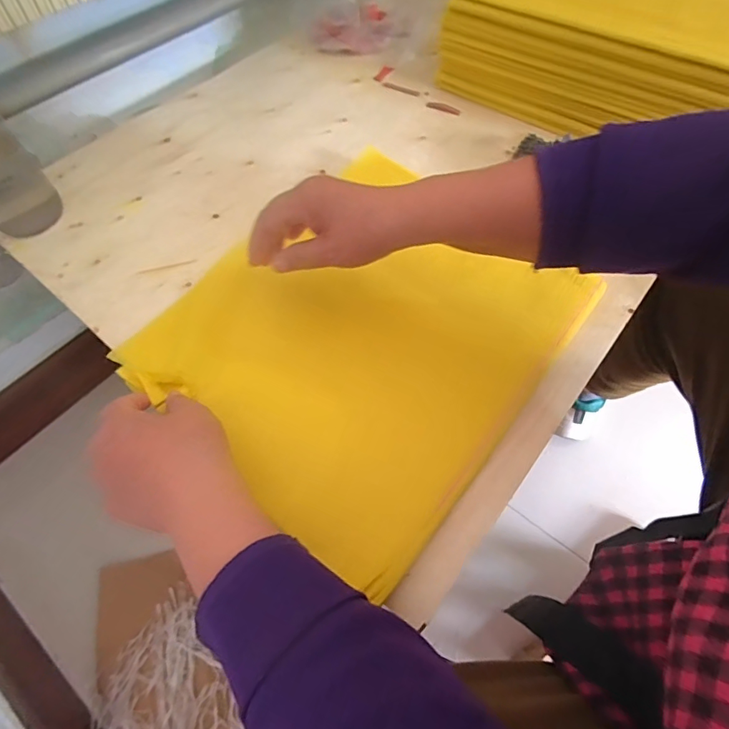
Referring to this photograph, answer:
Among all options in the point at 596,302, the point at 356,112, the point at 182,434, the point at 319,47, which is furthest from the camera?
the point at 319,47

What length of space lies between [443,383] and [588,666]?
0.231 metres

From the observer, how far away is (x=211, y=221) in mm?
486

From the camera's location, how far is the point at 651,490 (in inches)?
29.07

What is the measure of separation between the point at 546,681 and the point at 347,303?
1.081ft

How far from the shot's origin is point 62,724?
1.752 ft

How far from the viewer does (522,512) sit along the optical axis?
727mm

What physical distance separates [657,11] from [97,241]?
0.647 m

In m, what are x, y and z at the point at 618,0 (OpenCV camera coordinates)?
(0.279, -0.400, 0.483)

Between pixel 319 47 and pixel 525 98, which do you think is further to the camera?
pixel 319 47

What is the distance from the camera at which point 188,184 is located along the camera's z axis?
515mm

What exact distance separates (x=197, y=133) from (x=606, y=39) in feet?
1.570

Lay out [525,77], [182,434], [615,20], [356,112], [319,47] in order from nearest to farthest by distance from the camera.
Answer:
[182,434]
[615,20]
[525,77]
[356,112]
[319,47]

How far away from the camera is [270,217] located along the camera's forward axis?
321mm

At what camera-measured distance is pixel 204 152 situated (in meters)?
0.543

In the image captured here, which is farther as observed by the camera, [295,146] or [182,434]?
[295,146]

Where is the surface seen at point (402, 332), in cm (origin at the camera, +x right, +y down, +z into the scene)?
(3.4, -2.8, 39.6)

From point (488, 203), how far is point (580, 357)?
184mm

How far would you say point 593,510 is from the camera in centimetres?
72.9

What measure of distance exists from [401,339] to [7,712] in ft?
1.998

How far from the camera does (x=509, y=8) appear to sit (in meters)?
0.493

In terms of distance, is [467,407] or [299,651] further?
[467,407]

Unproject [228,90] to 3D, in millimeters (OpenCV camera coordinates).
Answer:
(-189, -381, 610)
